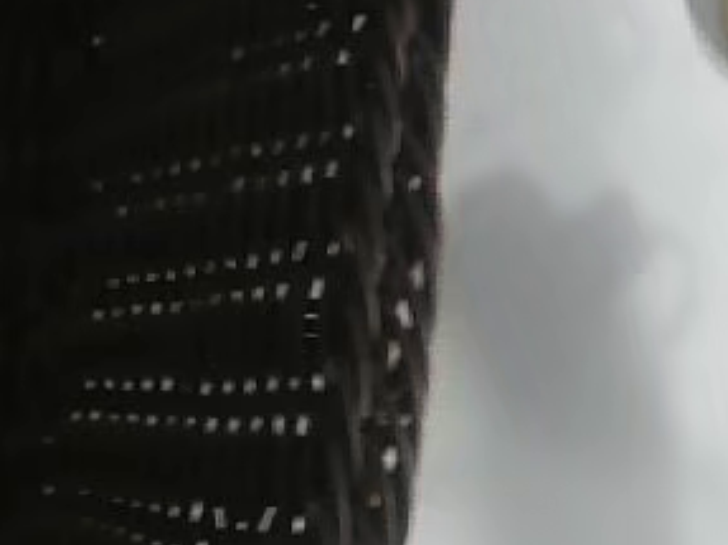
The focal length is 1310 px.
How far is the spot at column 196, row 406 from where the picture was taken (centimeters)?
I'd say 25.0 cm.
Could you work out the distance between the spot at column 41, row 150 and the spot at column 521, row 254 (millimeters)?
Straight line: 151 mm.
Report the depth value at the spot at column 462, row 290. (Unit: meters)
About 0.379 m from the camera.
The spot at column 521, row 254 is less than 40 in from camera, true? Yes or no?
Yes
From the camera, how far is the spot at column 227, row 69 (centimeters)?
Roughly 27.0 cm.
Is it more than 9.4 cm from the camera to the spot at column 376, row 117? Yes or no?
Yes
